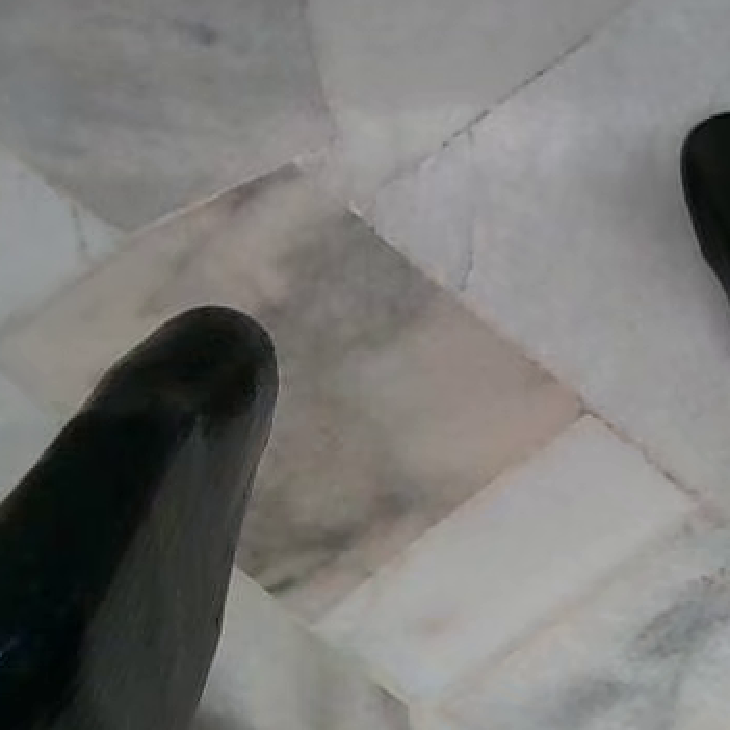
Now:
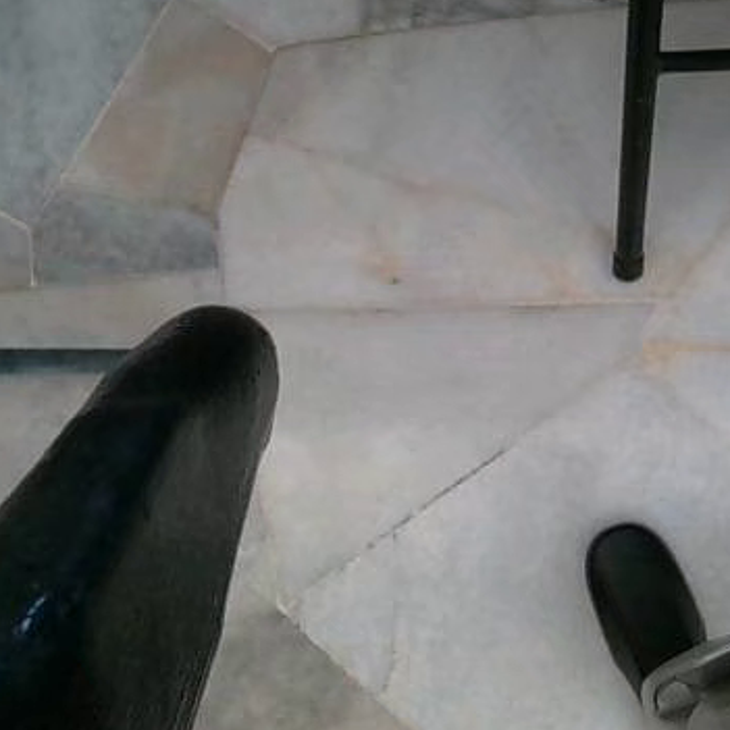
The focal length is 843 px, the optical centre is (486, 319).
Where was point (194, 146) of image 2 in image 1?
out of view
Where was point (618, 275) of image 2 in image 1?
out of view
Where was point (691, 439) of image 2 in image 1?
out of view
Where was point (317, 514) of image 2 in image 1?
[386, 112]
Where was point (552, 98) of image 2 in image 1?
out of view
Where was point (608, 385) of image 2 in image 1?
out of view
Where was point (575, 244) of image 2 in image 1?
out of view
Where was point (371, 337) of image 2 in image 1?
out of view
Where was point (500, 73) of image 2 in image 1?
out of view
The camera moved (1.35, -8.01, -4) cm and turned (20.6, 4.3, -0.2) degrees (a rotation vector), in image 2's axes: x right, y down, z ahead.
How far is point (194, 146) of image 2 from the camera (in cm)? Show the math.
In image 1: out of view, so can't triangulate
Estimated depth: about 71.9 cm
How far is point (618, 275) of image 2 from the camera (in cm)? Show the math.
In image 1: out of view, so can't triangulate
Estimated depth: about 65.7 cm
